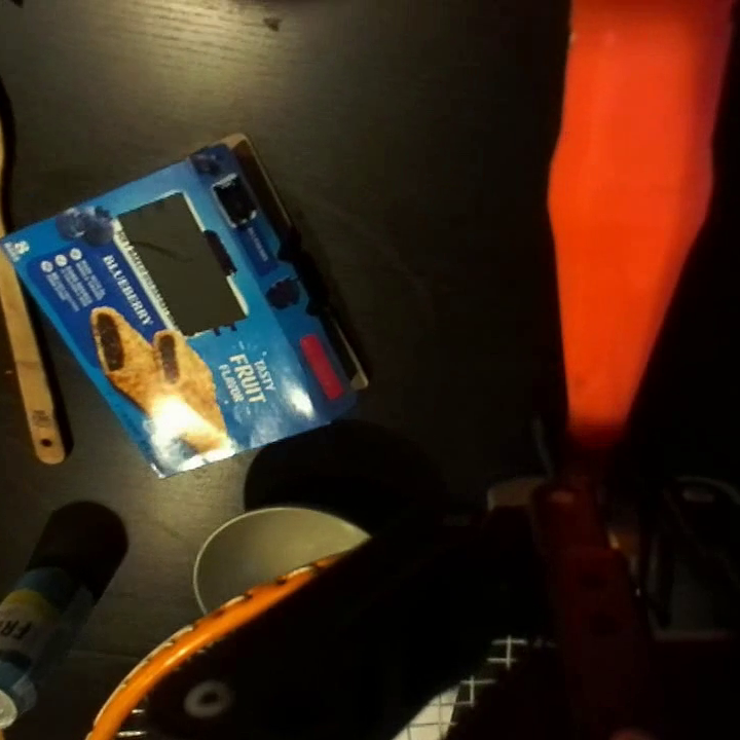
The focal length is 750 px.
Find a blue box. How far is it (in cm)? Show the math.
Pixel: (193, 307)
Endpoints: (122, 186), (248, 448)
Size in pixels = sqrt((248 - 122)^2 + (448 - 186)^2) = 291 px
Actual size: about 19.6 cm
Distance from the camera = focal length * actual size / size in pixels = 750 * 19.6 / 291 = 50.5 cm
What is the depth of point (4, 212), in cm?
51.0
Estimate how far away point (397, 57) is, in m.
0.460
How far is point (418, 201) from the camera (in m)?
0.502
